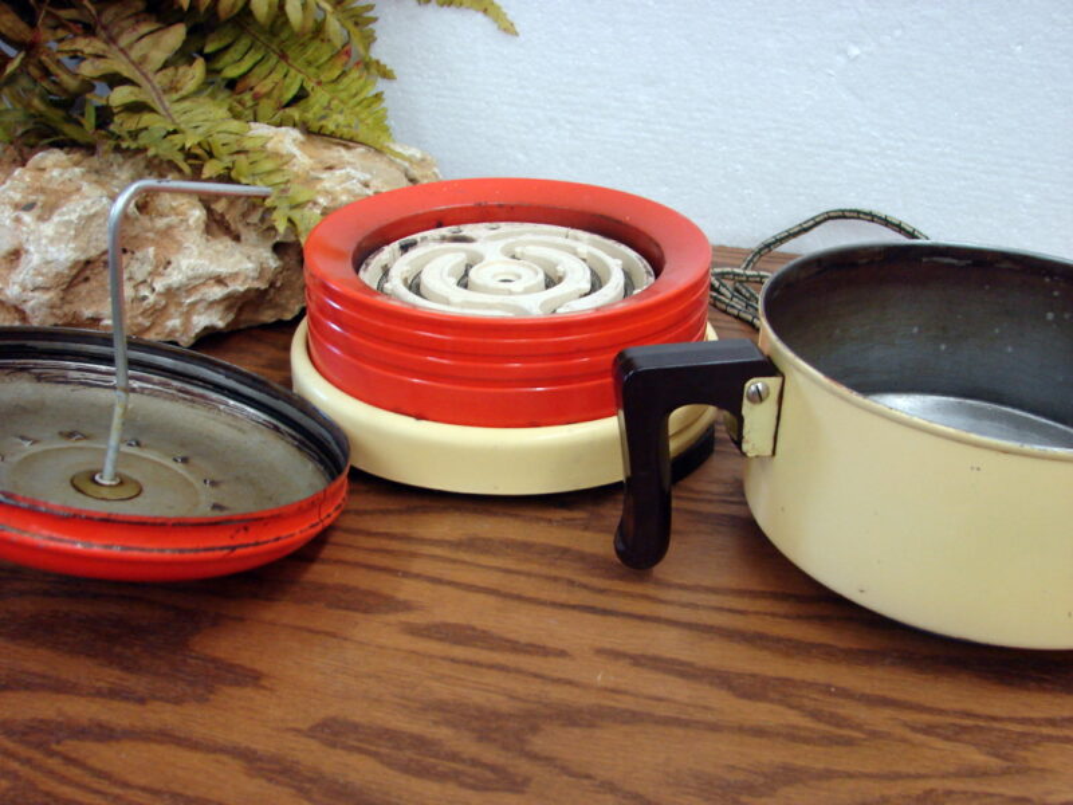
End to end, the cream colored burner base at (480,446) spans about 6.0 inches.
The depth at the black plastic pot handle at (649,416) is 19.3 inches.
The distance from the camera to the green braided cord at (739,279) is 29.3 inches.
The coiled heating element at (506,269) has a depth from the camera of 24.1 inches.
By real-world size, the winner out of the coiled heating element at (506,269) and the red plastic burner housing at (478,344) is the red plastic burner housing.
